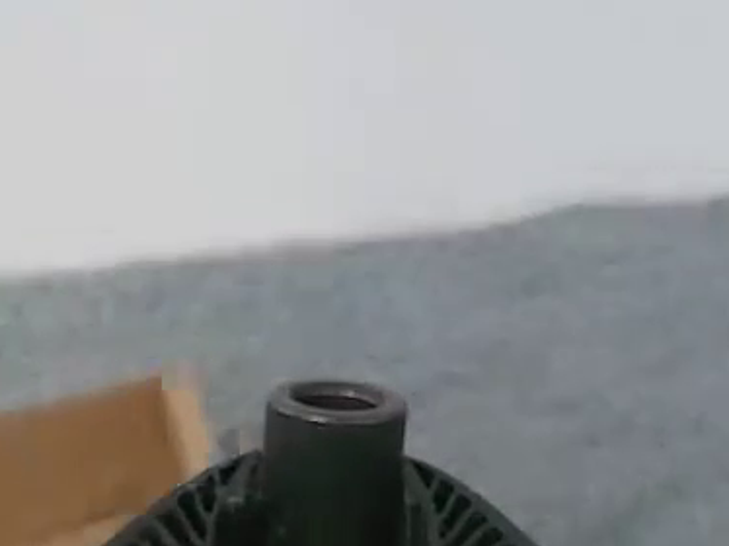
| lens-to-black sleeve at [328, 519] distance (cm) | 11.1 |
| the white wall at [328, 24] depth estimate (cm) | 30.1 |
| pixel [240, 147] vs pixel [49, 457] nearer | pixel [49, 457] |
| closer to camera (pixel [119, 445] vs pixel [6, 18]) | pixel [119, 445] |
| pixel [153, 422] distance to camera (cm) | 21.5 |
| pixel [698, 537] camera range (cm) | 19.8 |
